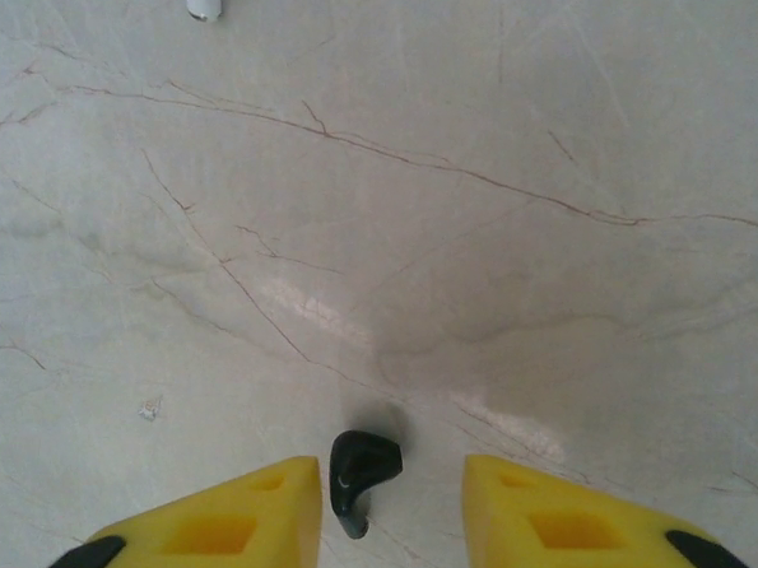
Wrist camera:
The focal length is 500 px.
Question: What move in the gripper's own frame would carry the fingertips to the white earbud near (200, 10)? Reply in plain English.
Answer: 36 mm left, 79 mm up and 41 mm forward in the hand's frame.

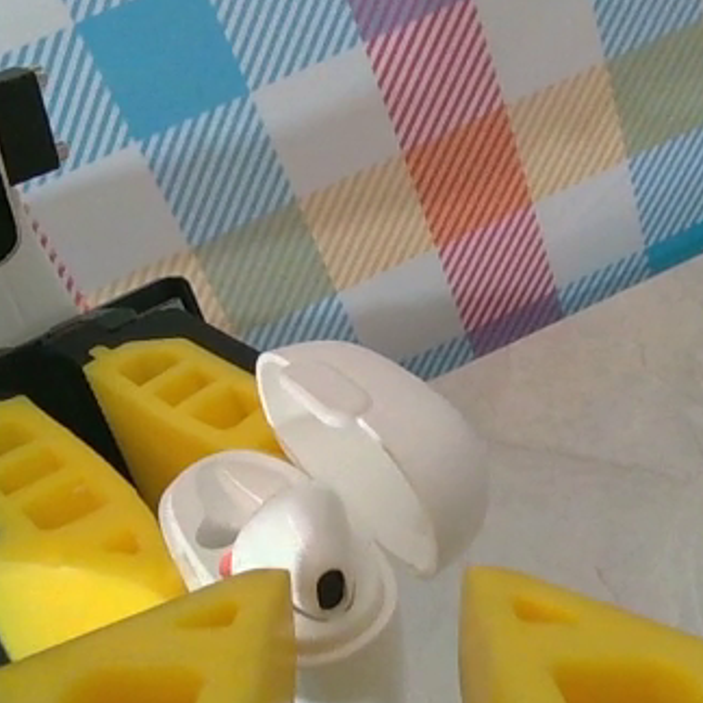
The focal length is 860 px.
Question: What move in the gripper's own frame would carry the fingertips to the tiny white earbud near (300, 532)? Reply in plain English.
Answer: 8 mm left, 5 mm up and 7 mm forward in the hand's frame.

